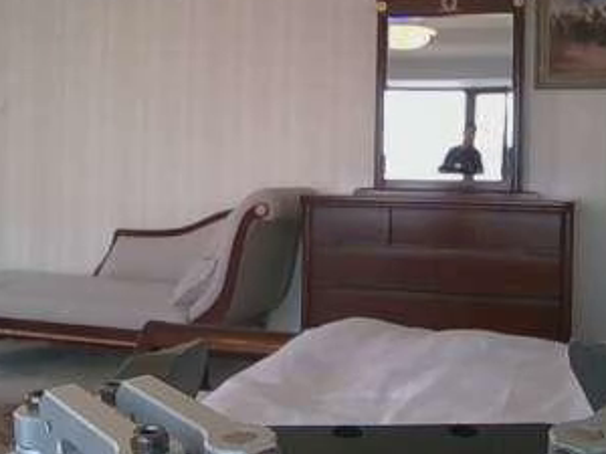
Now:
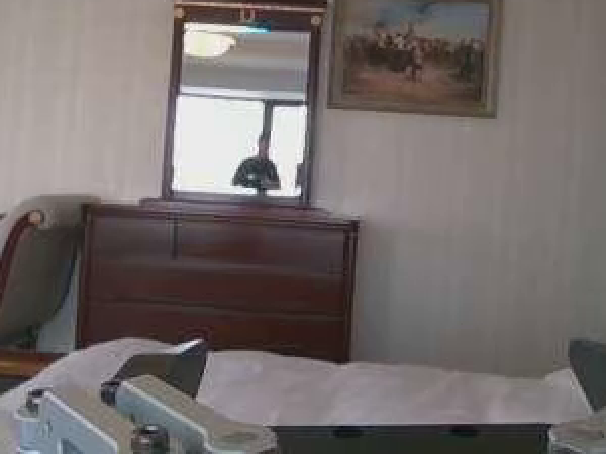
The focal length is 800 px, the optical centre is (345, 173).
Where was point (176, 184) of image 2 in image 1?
[388, 174]
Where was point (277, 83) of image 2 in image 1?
[487, 70]
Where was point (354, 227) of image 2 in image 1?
[569, 208]
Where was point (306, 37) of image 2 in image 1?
[509, 19]
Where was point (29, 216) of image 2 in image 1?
[254, 210]
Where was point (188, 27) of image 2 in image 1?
[391, 20]
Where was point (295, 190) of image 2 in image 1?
[506, 175]
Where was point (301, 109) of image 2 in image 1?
[508, 94]
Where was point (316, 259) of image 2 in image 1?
[529, 242]
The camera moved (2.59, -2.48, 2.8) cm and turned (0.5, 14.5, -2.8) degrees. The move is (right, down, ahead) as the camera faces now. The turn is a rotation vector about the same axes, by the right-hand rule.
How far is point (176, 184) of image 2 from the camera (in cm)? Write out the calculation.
Same point in image 1: (388, 174)
Lens distortion: small
Without the rotation = (388, 174) rotated by (-0.5, -14.5, 2.8) degrees = (183, 178)
Parallax in x = 183 - 176 = 7 px, too small to triangulate
Depth ≈ 366.2 cm
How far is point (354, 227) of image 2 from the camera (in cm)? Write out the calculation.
Same point in image 1: (569, 208)
Lens distortion: small
Without the rotation = (569, 208) rotated by (-0.5, -14.5, 2.8) degrees = (359, 219)
Parallax in y = 219 - 227 = -8 px, too small to triangulate
Depth ≈ 324.1 cm
